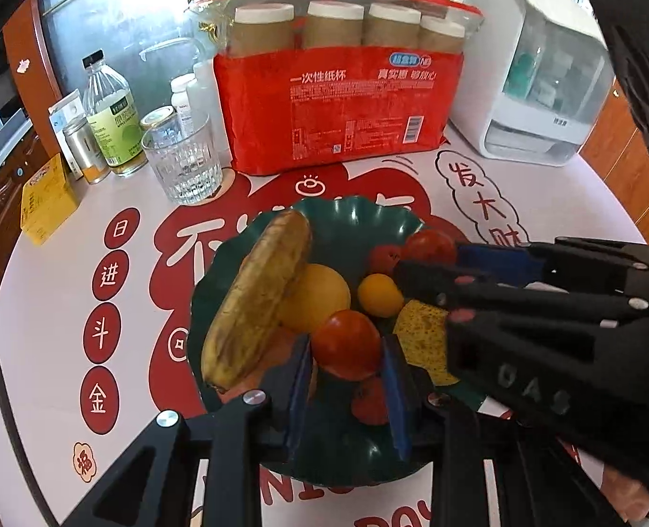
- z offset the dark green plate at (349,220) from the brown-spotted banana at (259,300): 127 mm
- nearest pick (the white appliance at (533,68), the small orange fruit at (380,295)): The small orange fruit
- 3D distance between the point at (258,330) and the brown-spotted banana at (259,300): 15 mm
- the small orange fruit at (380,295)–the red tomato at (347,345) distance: 104 mm
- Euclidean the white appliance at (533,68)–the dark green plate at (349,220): 340 mm
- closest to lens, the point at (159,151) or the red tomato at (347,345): The red tomato at (347,345)
